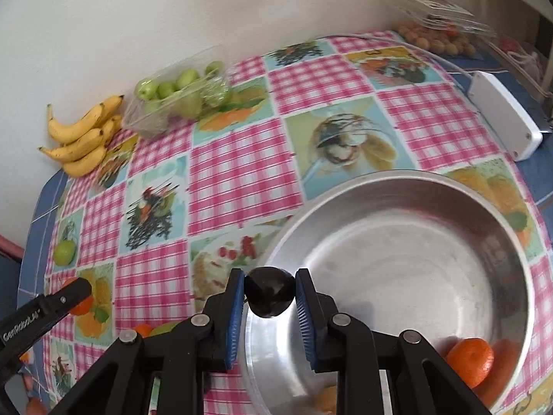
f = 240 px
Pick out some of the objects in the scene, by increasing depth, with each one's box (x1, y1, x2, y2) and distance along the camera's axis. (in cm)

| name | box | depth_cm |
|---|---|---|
| orange fruit | [61, 277, 93, 316] | 15.4 |
| green fruit | [149, 322, 179, 337] | 17.0 |
| orange fruit | [133, 324, 153, 338] | 18.0 |
| green fruit | [177, 91, 203, 120] | 28.1 |
| clear plastic container | [122, 46, 229, 138] | 28.2 |
| green fruit | [205, 60, 224, 76] | 30.7 |
| green fruit | [134, 79, 158, 101] | 31.5 |
| green fruit | [176, 68, 200, 89] | 32.5 |
| yellow banana | [39, 129, 104, 163] | 33.1 |
| green fruit | [157, 81, 177, 99] | 33.8 |
| yellow banana | [94, 95, 124, 127] | 35.4 |
| yellow banana | [62, 145, 107, 178] | 37.0 |
| yellow banana | [101, 114, 122, 146] | 37.3 |

